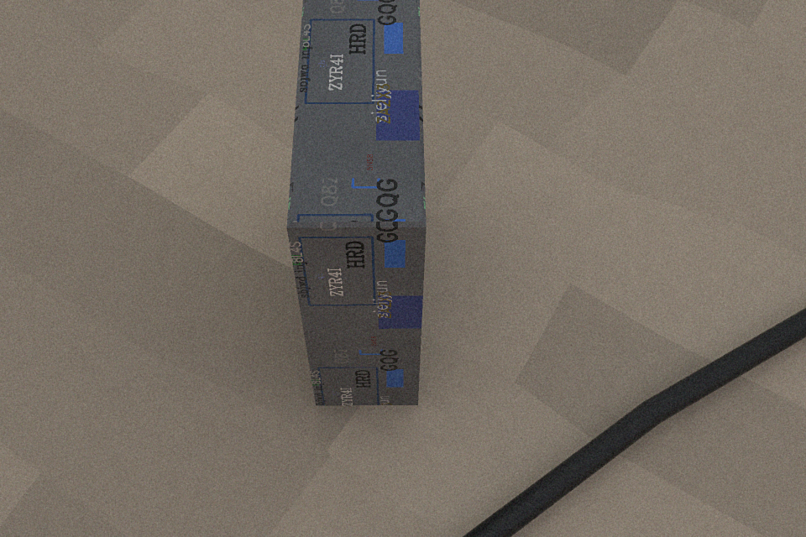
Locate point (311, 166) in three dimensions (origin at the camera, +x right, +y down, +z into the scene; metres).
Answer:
(-0.018, -0.020, 0.189)

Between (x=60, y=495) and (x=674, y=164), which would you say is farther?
(x=674, y=164)

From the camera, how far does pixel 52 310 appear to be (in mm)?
264

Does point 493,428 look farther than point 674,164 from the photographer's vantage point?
No

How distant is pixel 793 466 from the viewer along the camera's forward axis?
0.788ft

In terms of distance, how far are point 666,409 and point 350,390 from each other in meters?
0.081

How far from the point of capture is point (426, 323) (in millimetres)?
263

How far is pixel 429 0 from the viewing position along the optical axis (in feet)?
1.101

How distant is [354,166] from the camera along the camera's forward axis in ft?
0.621

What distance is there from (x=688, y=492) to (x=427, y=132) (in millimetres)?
135

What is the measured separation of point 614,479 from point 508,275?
0.065 m

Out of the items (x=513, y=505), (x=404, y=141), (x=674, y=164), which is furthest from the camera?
(x=674, y=164)

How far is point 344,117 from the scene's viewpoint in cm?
19.6

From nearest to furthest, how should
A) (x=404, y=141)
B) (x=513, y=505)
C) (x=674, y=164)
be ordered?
(x=404, y=141)
(x=513, y=505)
(x=674, y=164)

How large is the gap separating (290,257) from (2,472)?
3.71 inches

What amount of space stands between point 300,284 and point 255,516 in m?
0.068

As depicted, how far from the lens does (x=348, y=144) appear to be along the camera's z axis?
19.2cm

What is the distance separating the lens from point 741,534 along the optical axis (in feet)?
0.756

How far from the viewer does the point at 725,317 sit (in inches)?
10.40

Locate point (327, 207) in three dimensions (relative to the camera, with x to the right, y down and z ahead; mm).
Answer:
(-15, -12, 183)

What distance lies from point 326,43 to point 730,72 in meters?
0.167

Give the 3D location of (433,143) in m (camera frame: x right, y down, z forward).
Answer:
(0.010, -0.040, 0.299)

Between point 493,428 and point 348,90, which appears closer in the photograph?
point 348,90
